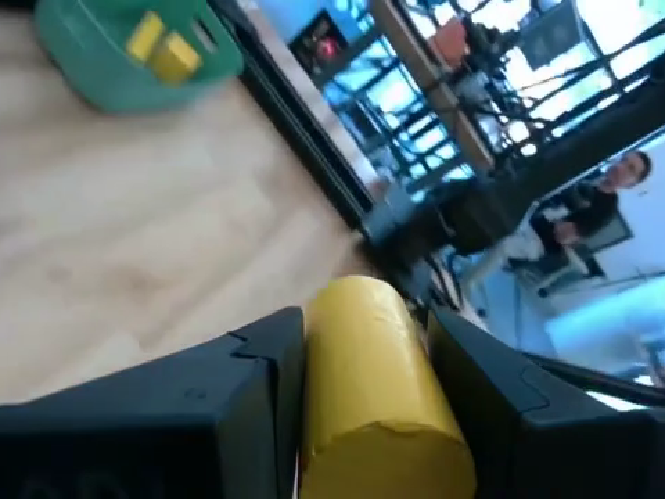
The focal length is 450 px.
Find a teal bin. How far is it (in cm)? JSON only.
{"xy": [85, 27], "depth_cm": 29.4}
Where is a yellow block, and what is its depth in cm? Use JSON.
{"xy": [387, 451], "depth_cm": 7.0}
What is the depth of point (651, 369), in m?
3.561
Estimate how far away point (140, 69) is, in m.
0.310
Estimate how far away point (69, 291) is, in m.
0.255
